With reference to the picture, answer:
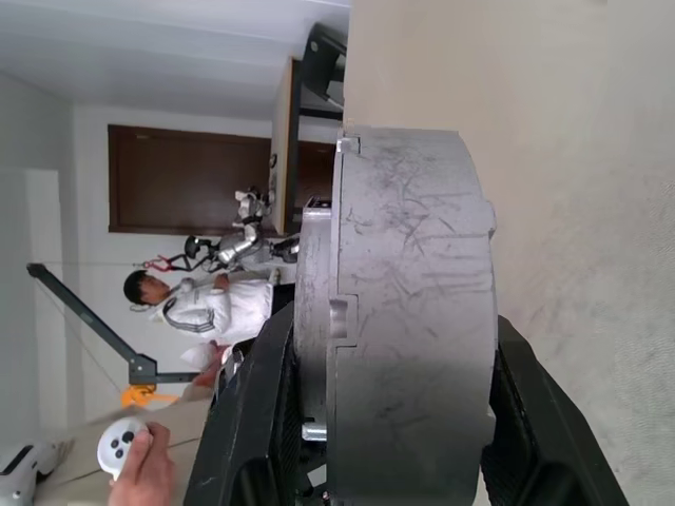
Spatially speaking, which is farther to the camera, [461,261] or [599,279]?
[599,279]

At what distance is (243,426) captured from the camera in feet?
0.207

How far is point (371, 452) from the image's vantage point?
66 millimetres

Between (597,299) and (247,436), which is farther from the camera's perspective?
(597,299)

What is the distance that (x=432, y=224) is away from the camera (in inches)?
2.85

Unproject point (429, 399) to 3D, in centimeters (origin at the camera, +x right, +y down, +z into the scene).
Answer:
(1.5, 2.3, 6.5)

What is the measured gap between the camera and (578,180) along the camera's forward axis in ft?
0.626

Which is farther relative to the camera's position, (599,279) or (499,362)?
(599,279)

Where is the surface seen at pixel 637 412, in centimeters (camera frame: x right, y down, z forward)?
(12.0, 6.4, 16.2)

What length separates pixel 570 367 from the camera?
19.4 centimetres

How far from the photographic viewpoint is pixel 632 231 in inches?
6.58

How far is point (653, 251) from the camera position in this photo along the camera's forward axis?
0.159 meters

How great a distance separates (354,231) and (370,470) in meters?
0.039

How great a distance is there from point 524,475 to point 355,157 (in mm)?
62

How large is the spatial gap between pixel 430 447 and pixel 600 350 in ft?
0.500

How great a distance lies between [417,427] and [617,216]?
157 mm

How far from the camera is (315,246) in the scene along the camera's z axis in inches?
3.24

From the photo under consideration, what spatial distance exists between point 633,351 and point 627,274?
0.031 metres

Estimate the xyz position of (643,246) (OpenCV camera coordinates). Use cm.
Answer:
(12.3, -0.2, 16.2)

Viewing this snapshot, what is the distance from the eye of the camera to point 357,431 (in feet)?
0.217

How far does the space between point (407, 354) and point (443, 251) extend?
0.018m
